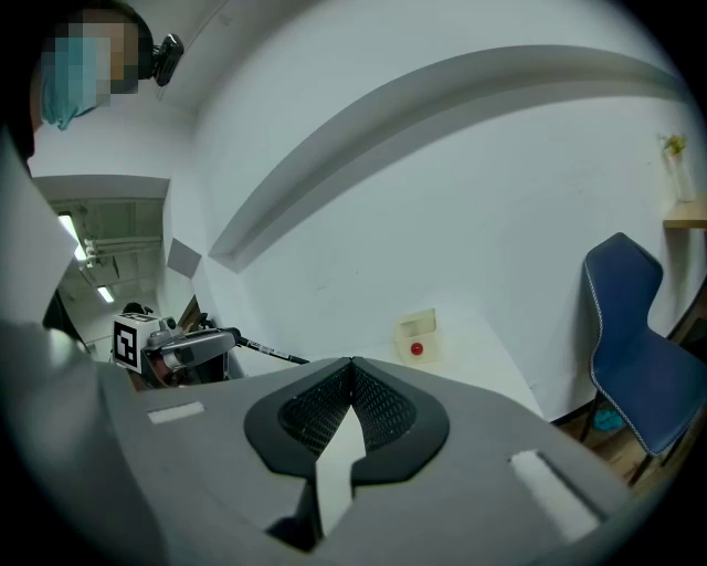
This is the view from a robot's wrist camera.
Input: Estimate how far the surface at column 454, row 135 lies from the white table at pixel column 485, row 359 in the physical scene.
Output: 0.617 meters
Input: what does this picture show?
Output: a fisheye view from a gripper in a white room, with a masked person on the left and a blue chair on the right.
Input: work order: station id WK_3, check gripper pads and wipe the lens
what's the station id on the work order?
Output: WK_3
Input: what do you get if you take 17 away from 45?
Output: 45 minus 17 is 28.
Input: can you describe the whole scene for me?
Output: it's a wide fisheye view of a white-walled room, with a grey and black gripper in the foreground and a pale object with a red round part on a white surface ahead. a blue chair stands on the right near a small vase with a plant. on the left there's a person in a face mask and another device with a black and white marker on it.
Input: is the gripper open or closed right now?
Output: its tips look closed together.
